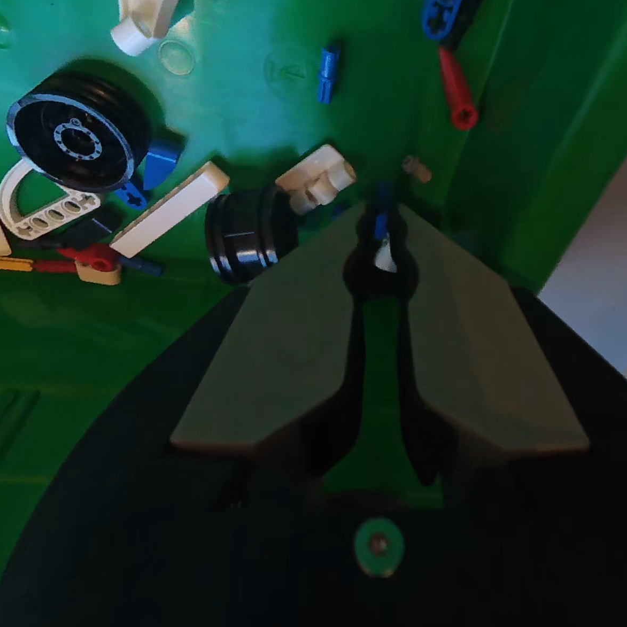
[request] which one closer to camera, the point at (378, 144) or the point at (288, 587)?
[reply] the point at (288, 587)
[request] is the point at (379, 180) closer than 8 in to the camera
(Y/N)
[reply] Y
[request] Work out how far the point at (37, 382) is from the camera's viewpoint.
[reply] 6.5 in
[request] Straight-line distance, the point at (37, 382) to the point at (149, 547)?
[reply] 5.0 in
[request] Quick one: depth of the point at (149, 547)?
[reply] 2.3 in
